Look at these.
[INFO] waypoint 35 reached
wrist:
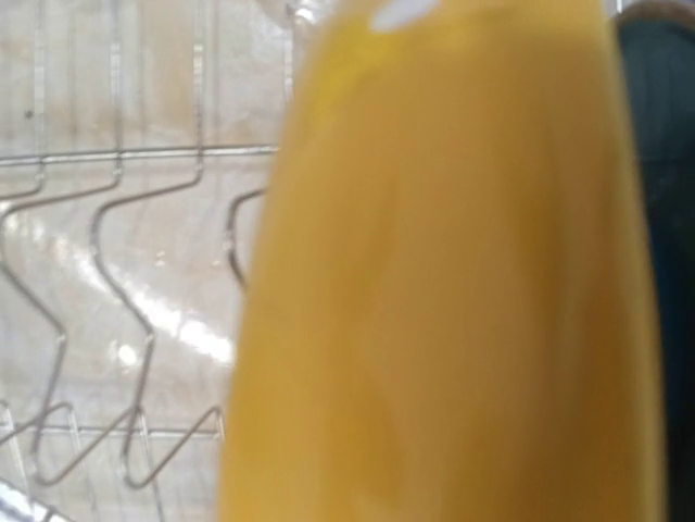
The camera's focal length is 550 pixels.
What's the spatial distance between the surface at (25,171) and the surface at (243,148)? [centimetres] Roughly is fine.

9 centimetres.

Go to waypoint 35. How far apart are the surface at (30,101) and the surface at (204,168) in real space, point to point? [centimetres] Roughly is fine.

8 centimetres.

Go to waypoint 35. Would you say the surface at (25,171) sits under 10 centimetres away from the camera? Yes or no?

No.

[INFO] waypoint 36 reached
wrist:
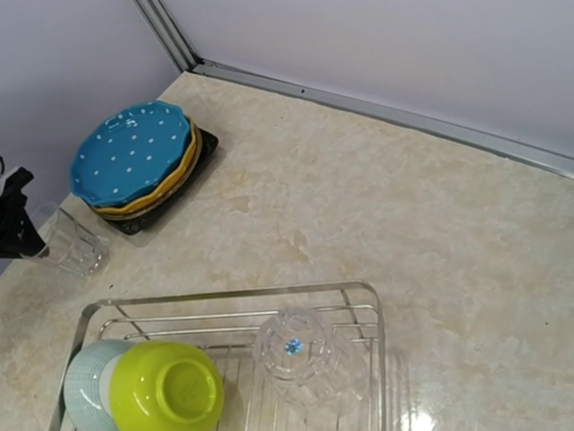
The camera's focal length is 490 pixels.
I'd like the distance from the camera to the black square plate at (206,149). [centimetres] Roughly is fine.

69 centimetres.

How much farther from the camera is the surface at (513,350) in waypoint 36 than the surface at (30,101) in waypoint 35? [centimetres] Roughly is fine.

21 centimetres.

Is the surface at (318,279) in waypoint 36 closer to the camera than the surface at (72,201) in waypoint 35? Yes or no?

No.

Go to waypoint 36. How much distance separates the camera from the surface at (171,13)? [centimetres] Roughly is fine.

84 centimetres.

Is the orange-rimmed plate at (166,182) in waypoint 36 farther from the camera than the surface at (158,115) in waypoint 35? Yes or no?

Yes.

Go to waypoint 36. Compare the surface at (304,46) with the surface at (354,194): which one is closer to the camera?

The surface at (354,194).

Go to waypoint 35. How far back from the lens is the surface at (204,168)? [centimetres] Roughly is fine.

21 centimetres.

